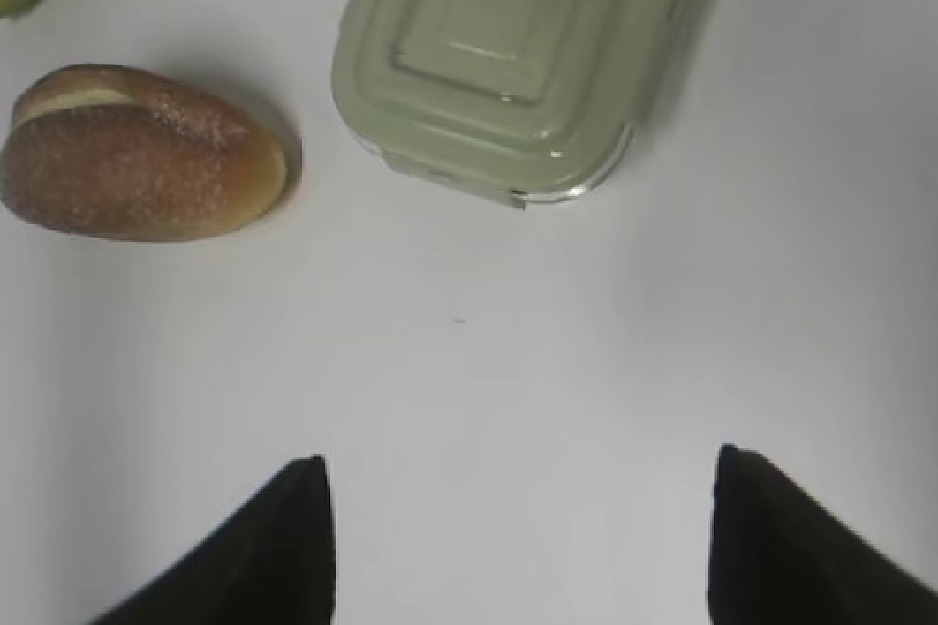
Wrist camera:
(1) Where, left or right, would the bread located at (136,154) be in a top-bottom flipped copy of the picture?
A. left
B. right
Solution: A
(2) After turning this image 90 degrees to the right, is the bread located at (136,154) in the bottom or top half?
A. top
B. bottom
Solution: A
